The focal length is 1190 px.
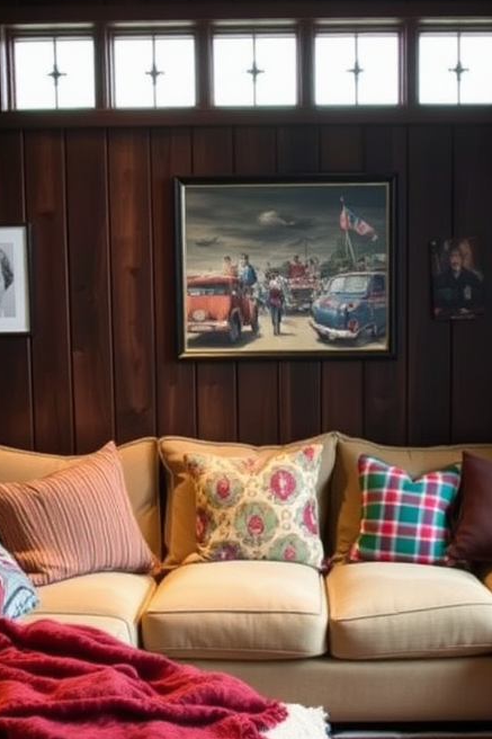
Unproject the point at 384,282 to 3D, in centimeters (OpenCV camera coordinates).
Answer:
(53, -33, 454)

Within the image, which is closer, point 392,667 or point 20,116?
point 392,667

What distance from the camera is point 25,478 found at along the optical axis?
4.31 metres

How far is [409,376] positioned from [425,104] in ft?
3.35

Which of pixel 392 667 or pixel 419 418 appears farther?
pixel 419 418

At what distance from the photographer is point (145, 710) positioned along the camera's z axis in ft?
8.56

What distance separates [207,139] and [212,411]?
1.02 metres

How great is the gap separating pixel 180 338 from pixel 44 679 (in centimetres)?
199

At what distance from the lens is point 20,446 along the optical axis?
15.1 feet

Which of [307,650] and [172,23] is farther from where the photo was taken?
[172,23]

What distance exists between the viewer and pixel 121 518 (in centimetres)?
409

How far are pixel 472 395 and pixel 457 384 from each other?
7 cm

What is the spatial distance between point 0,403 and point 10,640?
1759 mm

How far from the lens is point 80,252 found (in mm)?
4569

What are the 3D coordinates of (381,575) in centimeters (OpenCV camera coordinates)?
(44, 67, 383)

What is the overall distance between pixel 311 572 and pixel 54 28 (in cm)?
225

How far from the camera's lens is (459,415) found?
15.0ft

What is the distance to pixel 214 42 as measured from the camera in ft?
14.9

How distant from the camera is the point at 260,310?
455 cm

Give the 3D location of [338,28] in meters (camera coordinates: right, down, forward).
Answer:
(0.35, -1.27, 4.55)

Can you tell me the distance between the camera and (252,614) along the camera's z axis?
356cm
